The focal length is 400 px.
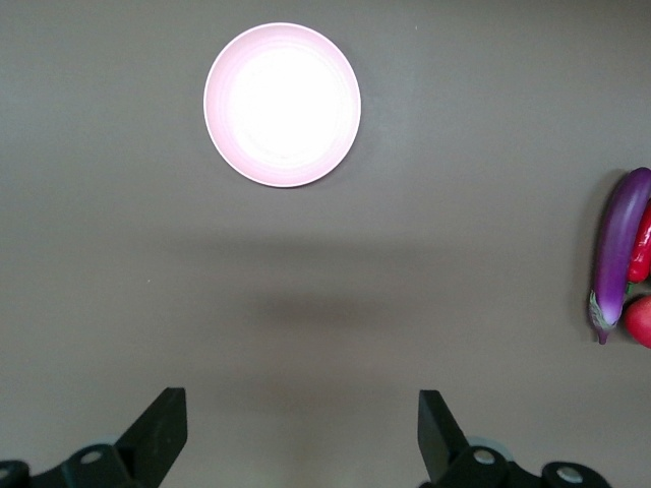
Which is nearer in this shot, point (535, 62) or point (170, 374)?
point (535, 62)

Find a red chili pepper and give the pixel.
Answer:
(642, 242)

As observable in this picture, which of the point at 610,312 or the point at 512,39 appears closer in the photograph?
the point at 512,39

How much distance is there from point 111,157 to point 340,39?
340 millimetres

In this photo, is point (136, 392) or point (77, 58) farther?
point (136, 392)

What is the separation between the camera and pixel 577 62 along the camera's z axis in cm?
50.9

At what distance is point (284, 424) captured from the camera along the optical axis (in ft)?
1.980

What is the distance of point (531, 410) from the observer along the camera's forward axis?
0.602m

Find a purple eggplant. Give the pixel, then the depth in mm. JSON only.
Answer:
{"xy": [618, 244], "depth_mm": 522}

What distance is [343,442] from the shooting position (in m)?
0.611

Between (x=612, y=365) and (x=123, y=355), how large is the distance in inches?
28.89

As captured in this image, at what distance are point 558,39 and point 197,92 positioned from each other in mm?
472

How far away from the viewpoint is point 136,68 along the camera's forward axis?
505mm

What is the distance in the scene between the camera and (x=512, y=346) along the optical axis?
0.582 metres

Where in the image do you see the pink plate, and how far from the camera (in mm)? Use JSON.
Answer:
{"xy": [282, 105], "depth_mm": 507}

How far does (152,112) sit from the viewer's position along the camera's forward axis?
1.691ft

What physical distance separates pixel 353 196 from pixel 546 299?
12.58 inches

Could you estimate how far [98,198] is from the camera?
536 millimetres

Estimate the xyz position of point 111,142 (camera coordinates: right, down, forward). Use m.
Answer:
(-0.290, -0.141, 0.522)

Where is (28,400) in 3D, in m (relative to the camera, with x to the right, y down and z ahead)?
(-0.455, 0.230, 0.593)
